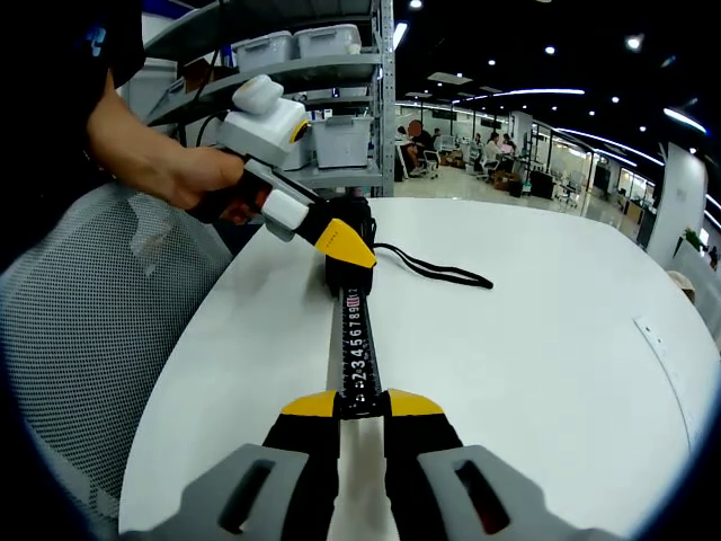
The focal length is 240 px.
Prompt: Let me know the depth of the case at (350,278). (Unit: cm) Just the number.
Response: 21.2

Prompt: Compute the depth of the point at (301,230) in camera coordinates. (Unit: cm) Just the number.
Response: 19.0

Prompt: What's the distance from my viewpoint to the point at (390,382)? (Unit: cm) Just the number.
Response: 15.8

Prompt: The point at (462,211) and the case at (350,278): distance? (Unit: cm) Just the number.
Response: 36.1

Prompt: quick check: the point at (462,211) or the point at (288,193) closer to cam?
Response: point at (288,193)

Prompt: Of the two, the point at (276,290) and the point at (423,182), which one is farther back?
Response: point at (423,182)

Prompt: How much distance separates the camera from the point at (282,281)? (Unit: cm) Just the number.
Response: 26.3

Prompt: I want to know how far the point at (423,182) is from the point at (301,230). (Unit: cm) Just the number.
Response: 437.0

